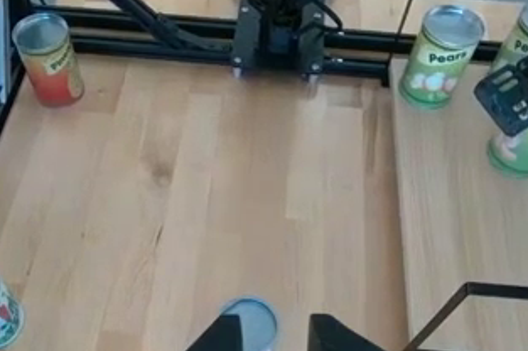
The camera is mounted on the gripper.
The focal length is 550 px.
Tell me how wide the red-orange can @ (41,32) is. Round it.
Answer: 6 centimeters
